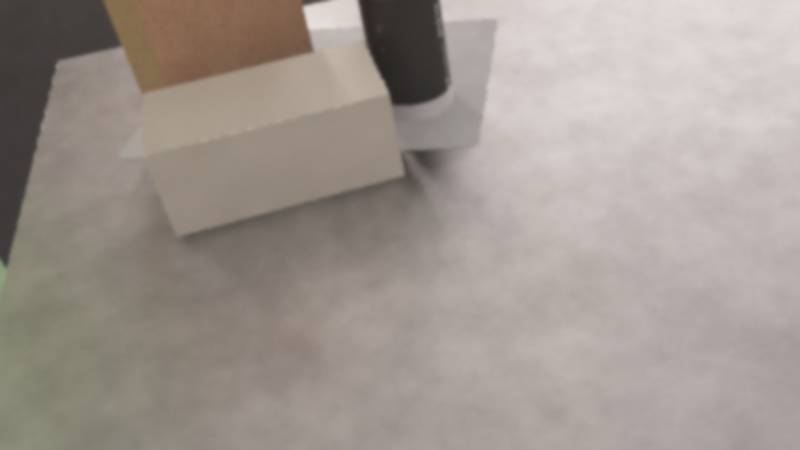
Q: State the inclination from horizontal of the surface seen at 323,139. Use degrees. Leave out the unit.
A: 90
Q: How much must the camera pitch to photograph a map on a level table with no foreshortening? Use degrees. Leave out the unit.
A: 52
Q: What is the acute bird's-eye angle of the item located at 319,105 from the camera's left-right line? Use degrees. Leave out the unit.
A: 14
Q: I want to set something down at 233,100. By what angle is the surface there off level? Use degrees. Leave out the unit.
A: 0
